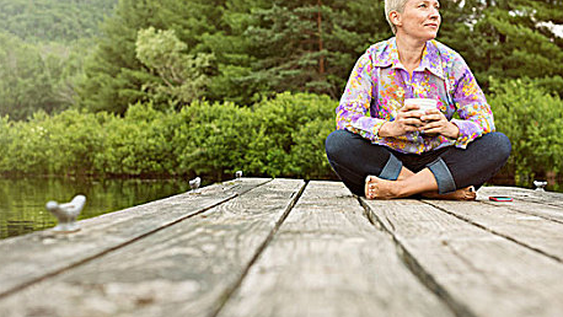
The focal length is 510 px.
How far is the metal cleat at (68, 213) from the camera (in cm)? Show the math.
Endpoints: (45, 204), (85, 204)
Real size: about 9.7 cm
Size in pixels = 85 - 45 = 40 px
Distance from the camera = focal length * real size / size in pixels = 510 * 9.7 / 40 = 123.7 cm
